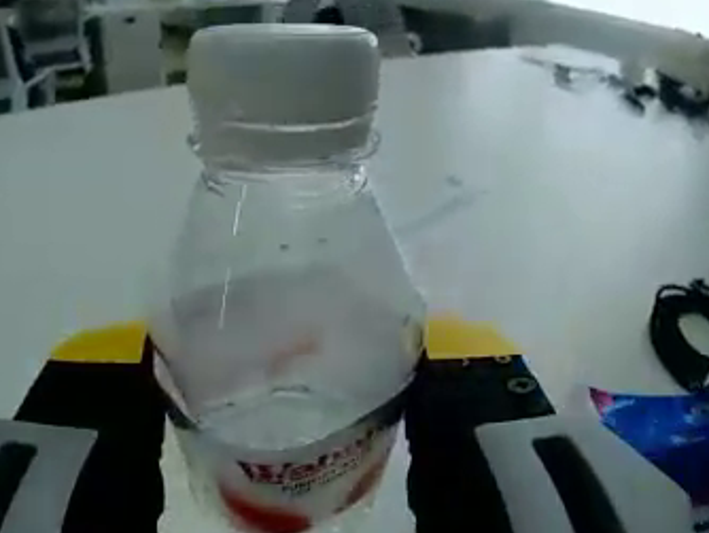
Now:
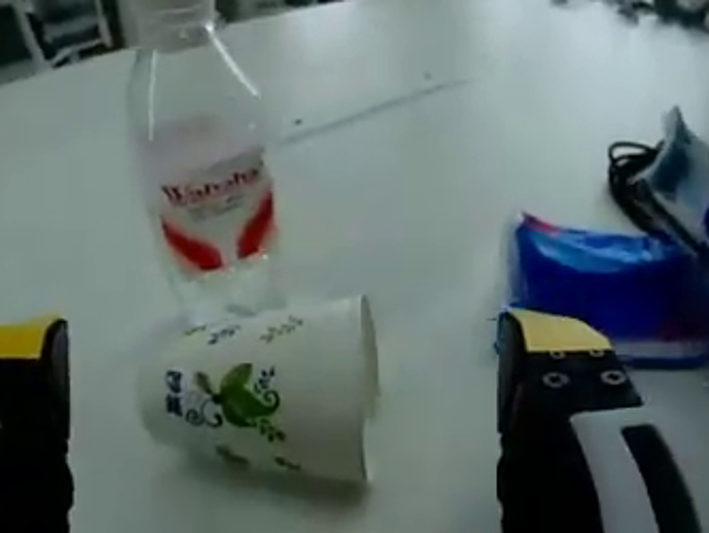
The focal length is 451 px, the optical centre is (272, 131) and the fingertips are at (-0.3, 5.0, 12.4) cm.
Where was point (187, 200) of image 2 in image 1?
[284, 478]
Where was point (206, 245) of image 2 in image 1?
[292, 514]
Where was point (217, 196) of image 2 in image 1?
[332, 465]
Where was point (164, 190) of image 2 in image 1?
[242, 465]
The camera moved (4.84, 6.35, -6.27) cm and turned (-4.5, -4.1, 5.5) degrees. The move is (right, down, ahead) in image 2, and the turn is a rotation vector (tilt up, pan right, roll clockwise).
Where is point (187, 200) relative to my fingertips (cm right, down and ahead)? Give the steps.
Same point in image 1: (284, 478)
Lens distortion: too large to triangulate
Depth ≈ 16.0 cm
Right of the camera = (x − centre x) × depth / focal length = (187 − 272) × 16.0 / 451 = -3.0 cm
Down from the camera = (y − centre y) × depth / focal length = (200 − 131) × 16.0 / 451 = 2.4 cm
Offset = (right, down, depth) − fingertips = (-3.0, 2.4, 16.0) − (-0.3, 5.0, 12.4) = (-2.7, -2.6, 3.6) cm
Would the fingertips close on that exact spot? no
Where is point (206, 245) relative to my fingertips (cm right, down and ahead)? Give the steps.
Same point in image 1: (292, 514)
Lens distortion: too large to triangulate
Depth ≈ 16.8 cm
Right of the camera ≈ -2.5 cm
Down from the camera ≈ 4.4 cm
Offset = (right, down, depth) − fingertips = (-2.5, 4.4, 16.8) − (-0.3, 5.0, 12.4) = (-2.2, -0.6, 4.4) cm
Would the fingertips close on that exact spot? no
